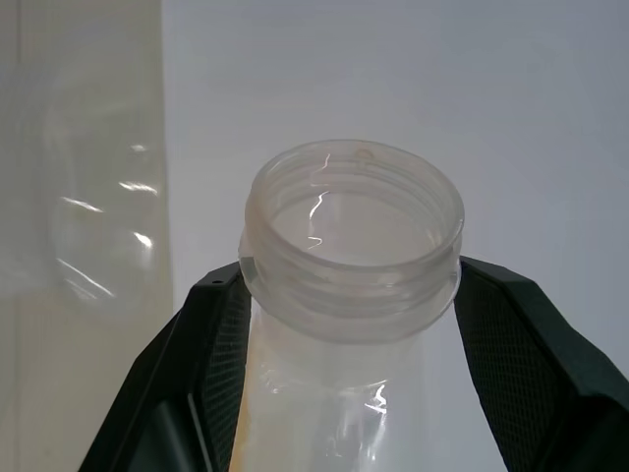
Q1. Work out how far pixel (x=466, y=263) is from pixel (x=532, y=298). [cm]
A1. 1.7

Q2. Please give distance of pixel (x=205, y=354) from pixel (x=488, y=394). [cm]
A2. 5.7

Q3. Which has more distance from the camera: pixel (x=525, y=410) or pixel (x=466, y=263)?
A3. pixel (x=466, y=263)

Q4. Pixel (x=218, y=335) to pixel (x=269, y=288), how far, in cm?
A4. 1.6

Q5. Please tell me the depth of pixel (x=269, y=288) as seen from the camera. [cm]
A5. 8.0

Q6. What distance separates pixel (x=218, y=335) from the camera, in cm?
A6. 6.8

